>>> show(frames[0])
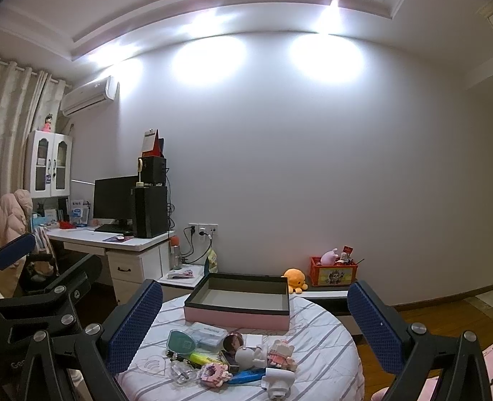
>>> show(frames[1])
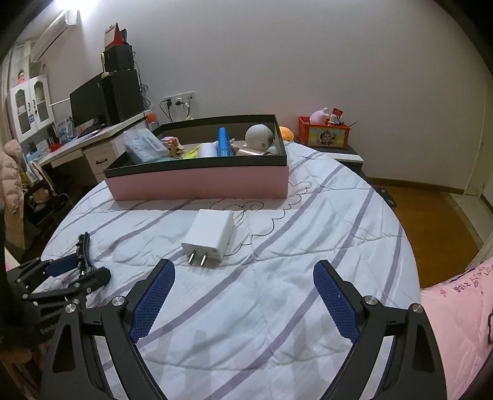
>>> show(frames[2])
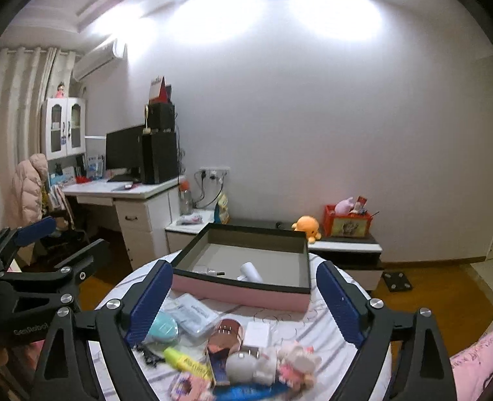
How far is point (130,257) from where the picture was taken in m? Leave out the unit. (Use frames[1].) 0.18
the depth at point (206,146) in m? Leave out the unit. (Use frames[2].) 1.47
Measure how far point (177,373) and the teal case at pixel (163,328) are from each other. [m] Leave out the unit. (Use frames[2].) 0.08
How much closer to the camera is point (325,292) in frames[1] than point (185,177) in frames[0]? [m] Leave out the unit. 1.65
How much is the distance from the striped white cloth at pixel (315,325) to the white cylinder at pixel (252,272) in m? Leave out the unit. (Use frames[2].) 0.15
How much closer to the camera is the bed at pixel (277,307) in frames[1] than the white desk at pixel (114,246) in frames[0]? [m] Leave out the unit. 1.12
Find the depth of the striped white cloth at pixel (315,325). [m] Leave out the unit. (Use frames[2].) 0.28
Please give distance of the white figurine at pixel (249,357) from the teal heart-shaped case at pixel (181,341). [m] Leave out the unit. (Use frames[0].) 0.15
